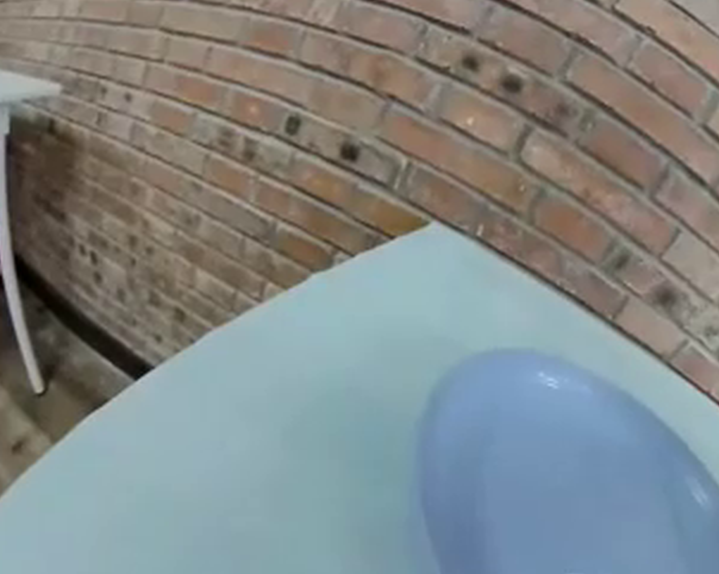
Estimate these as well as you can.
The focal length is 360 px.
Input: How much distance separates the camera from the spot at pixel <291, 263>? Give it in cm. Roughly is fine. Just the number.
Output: 66
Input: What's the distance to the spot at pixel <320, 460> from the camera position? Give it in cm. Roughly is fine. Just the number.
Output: 15
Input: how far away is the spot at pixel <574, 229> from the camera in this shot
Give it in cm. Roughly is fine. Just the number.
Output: 43
